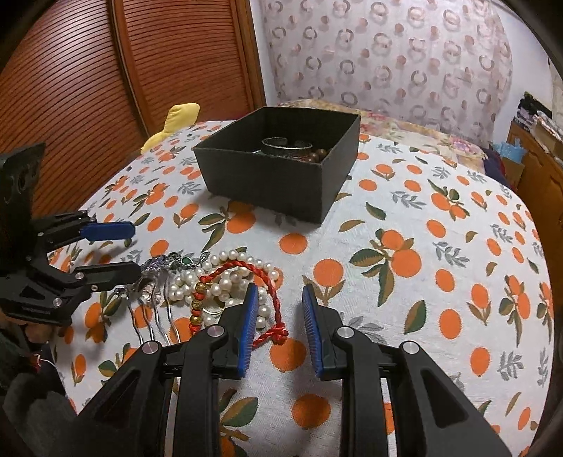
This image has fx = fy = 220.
distance camera to the surface at x=213, y=304 (metres) = 0.131
depth at the surface at x=421, y=332 (metres) = 0.106
depth at the surface at x=392, y=113 (metres) = 1.548
spatial distance the surface at x=391, y=158 to the surface at x=429, y=192 (metres) = 0.075
